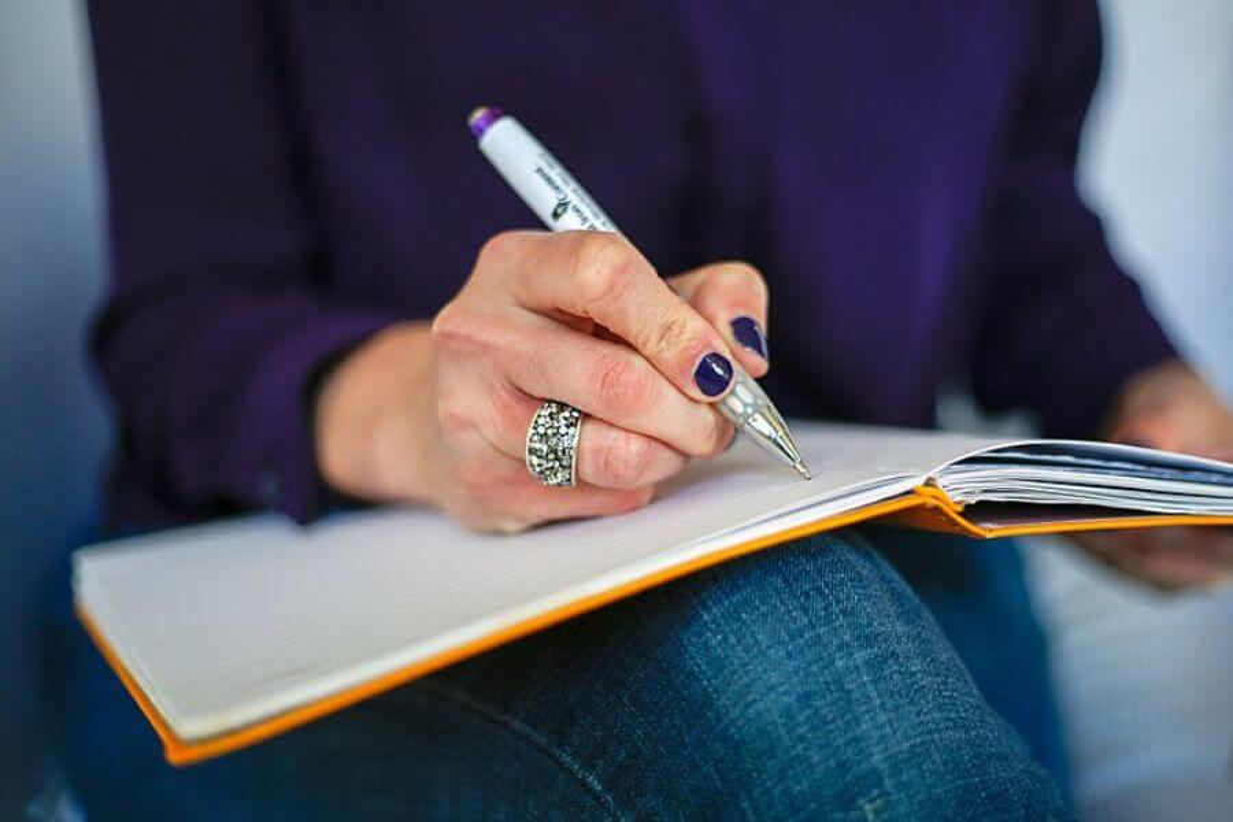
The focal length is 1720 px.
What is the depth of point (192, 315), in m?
0.57
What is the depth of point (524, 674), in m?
0.43
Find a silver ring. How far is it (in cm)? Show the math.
Pixel: (554, 444)
Edge pixels: (550, 487), (556, 402)
Span in pixels = √((556 − 550)² + (487 − 402)²) = 85 px
Actual span ≈ 2.1 cm
Depth = focal length × actual span / span in pixels = 1720 × 2.1 / 85 = 42.5 cm
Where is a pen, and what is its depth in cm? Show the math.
Pixel: (588, 215)
Edge pixels: (476, 111), (810, 478)
Span in pixels = √((810 − 476)² + (478 − 111)²) = 496 px
Actual span ≈ 13.1 cm
Depth = focal length × actual span / span in pixels = 1720 × 13.1 / 496 = 45.4 cm
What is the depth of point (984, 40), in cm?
62.6
